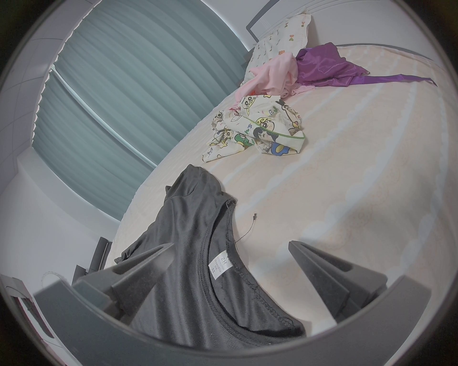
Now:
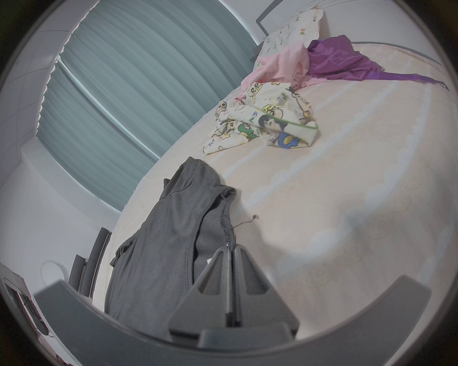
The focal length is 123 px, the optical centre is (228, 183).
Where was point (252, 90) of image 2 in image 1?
[246, 103]
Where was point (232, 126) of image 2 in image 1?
[228, 135]
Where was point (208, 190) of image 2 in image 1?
[211, 197]
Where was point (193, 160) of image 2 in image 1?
[193, 168]
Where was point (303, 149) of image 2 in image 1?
[292, 156]
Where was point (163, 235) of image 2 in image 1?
[170, 239]
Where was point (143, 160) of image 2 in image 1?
[139, 168]
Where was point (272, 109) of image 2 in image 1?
[264, 122]
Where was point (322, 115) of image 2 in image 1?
[309, 124]
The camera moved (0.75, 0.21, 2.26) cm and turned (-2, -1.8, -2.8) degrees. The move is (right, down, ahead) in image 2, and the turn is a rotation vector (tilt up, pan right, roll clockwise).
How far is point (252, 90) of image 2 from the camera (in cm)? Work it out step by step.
Match in image 1: (246, 103)
Lens distortion: too large to triangulate
Estimated depth ≈ 18.4 cm
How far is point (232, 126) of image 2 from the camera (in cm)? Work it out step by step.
Match in image 1: (228, 135)
Lens distortion: small
Without the rotation = (228, 135) rotated by (2, 1.8, 2.8) degrees = (234, 130)
Parallax in y = 130 − 126 = 4 px, too small to triangulate
Estimated depth ≈ 26.1 cm
